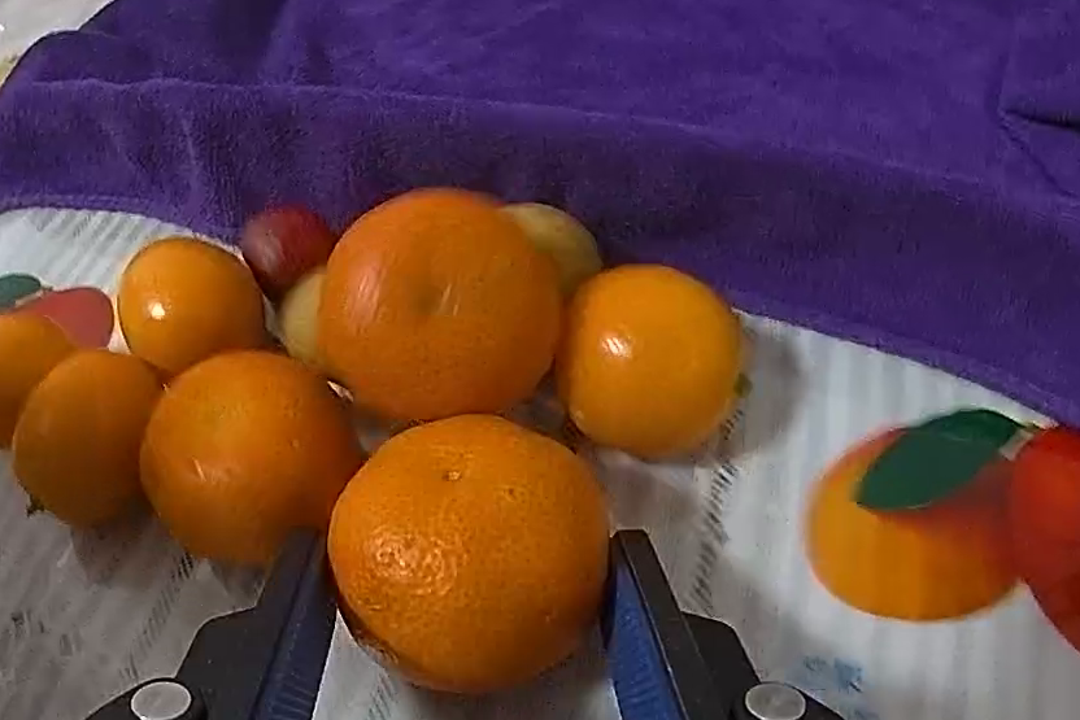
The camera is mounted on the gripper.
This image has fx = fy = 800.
**Question:** Depth reading at the purple towel?
**Answer:** 19.8 cm.

**Question:** Does the larger orange near (469, 539) surpass 2 cm in width?
**Answer:** Yes.

**Question:** distance from camera to the larger orange near (469, 539)?
**Answer:** 9.8 cm.

